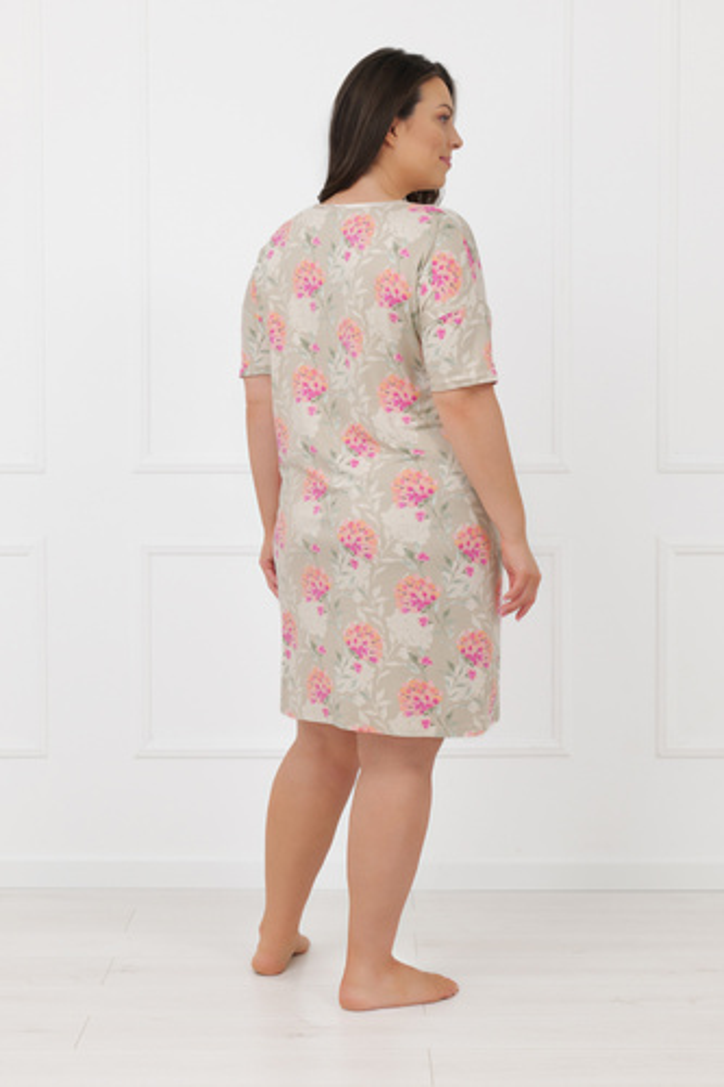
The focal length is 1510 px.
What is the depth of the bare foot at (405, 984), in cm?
273.0
